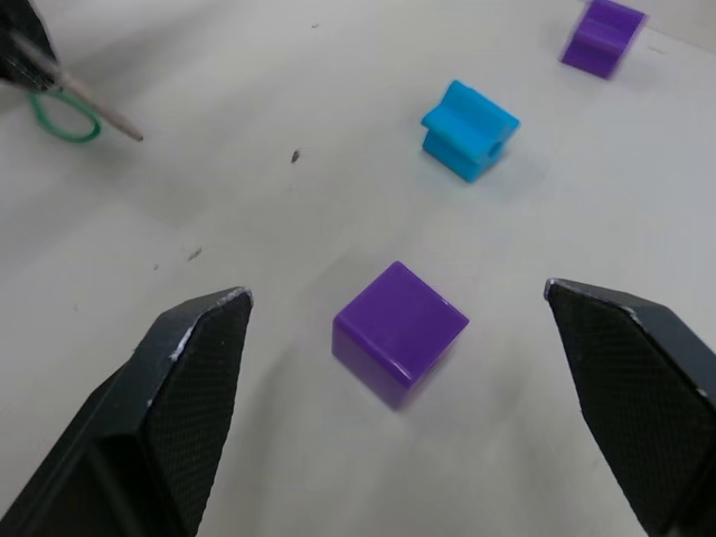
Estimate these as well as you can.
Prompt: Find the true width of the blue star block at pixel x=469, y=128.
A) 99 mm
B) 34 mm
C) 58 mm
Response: B) 34 mm

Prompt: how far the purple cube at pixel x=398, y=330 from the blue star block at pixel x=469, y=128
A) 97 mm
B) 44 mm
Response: A) 97 mm

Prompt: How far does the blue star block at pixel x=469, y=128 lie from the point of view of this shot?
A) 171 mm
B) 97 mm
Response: A) 171 mm

